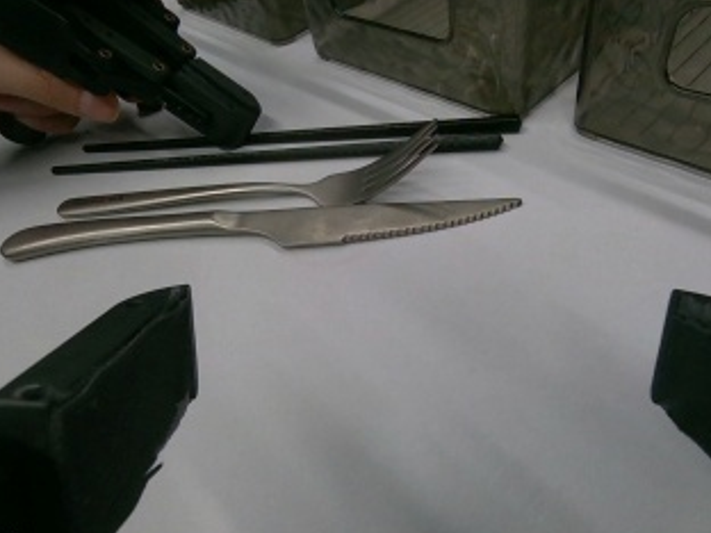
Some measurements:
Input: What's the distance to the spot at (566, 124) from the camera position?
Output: About 21.9 cm.
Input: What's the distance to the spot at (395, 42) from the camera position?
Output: About 24.7 cm.
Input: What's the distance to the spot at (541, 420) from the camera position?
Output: About 13.7 cm.
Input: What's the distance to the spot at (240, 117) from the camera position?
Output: About 24.0 cm.
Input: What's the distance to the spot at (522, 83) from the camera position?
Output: About 21.4 cm.
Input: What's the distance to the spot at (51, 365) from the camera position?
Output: About 6.3 cm.
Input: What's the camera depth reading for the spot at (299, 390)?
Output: About 15.9 cm.
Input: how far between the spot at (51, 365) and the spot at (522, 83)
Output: About 21.0 cm.
